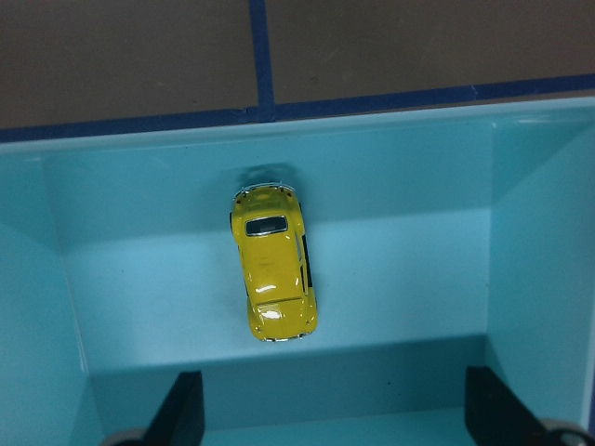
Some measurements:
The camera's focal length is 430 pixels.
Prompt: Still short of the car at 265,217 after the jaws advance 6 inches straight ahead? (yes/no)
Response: no

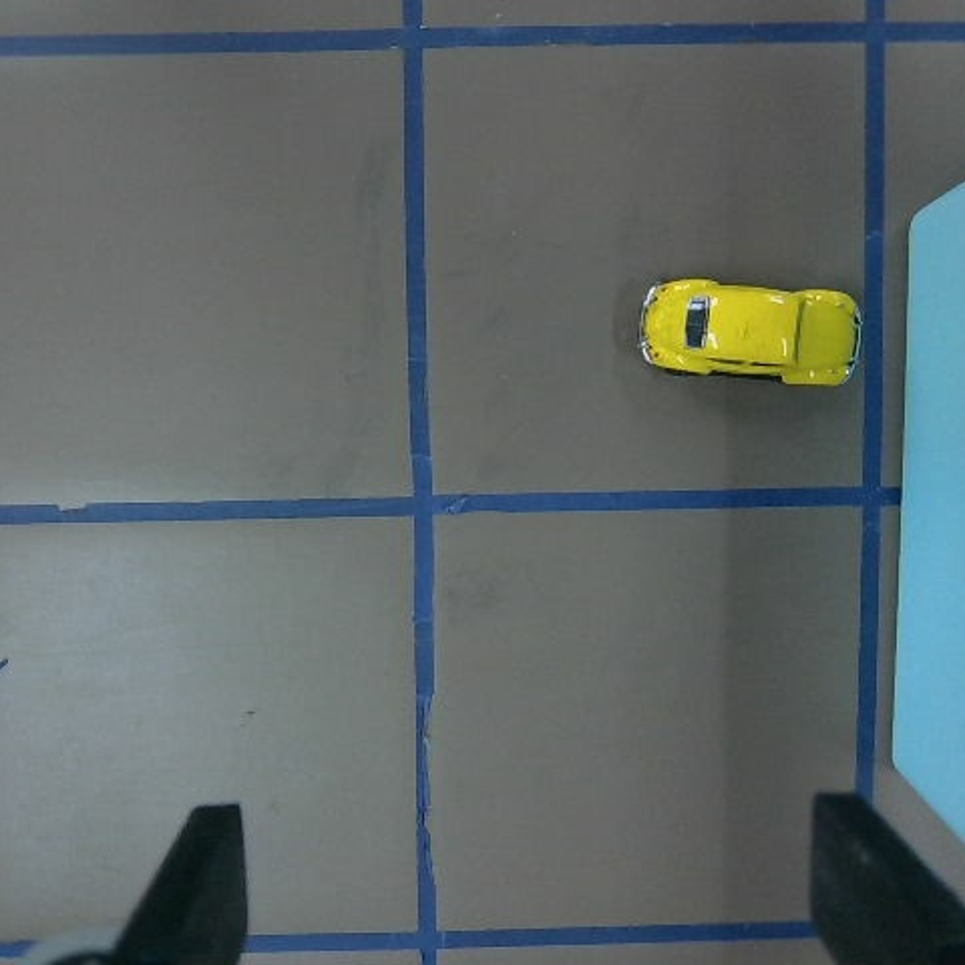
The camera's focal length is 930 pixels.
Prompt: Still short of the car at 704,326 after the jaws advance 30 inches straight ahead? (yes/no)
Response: no

